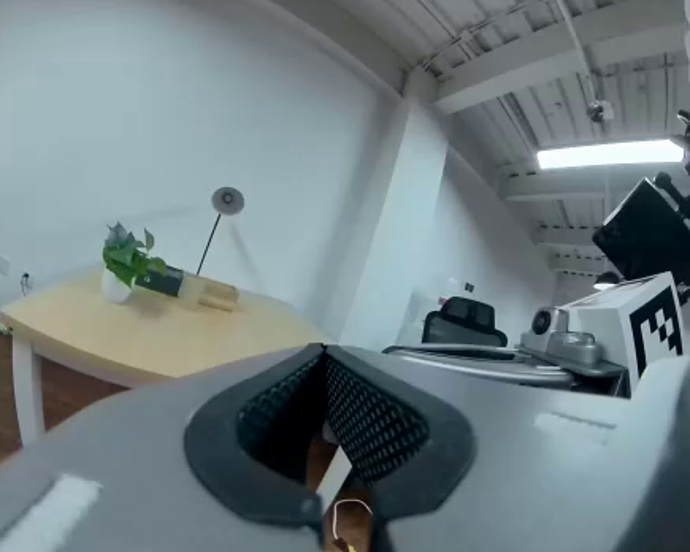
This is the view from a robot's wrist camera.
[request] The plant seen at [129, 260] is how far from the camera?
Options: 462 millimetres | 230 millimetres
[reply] 462 millimetres
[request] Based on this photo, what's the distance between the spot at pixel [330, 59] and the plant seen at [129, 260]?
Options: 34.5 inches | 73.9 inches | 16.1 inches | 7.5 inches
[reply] 73.9 inches
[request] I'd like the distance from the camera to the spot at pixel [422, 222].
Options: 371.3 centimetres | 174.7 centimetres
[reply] 174.7 centimetres
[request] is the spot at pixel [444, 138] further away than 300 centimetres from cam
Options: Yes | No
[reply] No
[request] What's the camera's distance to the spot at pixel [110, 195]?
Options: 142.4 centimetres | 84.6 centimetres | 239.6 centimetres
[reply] 84.6 centimetres
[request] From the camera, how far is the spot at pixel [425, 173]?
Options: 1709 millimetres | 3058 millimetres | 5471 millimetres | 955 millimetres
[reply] 1709 millimetres
